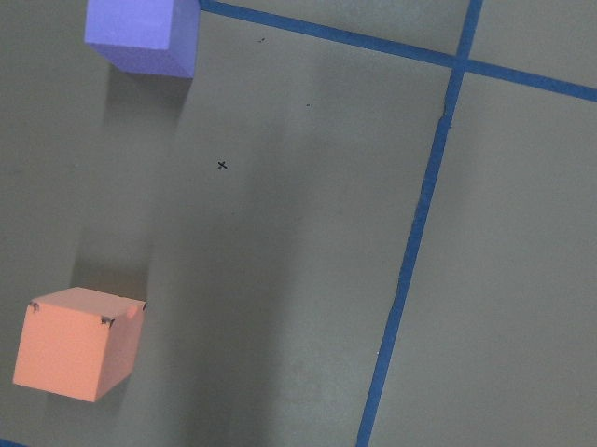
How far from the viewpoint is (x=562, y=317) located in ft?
1.125

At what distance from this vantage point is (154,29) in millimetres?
292

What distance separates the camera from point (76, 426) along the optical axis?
1.173ft

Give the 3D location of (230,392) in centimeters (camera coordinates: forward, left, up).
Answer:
(35.3, 5.6, -14.0)

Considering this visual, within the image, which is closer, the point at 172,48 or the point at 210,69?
the point at 172,48

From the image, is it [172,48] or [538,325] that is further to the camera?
[538,325]

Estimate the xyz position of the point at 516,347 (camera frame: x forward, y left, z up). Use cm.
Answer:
(34.4, -17.3, -10.1)

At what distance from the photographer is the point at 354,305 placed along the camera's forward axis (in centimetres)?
34.8

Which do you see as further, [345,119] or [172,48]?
[345,119]

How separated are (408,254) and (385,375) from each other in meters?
0.100

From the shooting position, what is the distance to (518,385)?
1.131 feet

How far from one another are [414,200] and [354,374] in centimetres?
14.9

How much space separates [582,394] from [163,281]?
349 mm

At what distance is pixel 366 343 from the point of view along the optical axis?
0.348 metres

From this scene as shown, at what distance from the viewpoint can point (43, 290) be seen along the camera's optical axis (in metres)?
0.357

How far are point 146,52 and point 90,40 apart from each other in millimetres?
38

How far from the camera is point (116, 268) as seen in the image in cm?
35.5

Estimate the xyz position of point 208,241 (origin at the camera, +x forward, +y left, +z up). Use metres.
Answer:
(0.352, 0.074, -0.016)

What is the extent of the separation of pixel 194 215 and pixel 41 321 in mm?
130

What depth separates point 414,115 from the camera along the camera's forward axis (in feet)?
1.132

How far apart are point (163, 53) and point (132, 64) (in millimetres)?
46
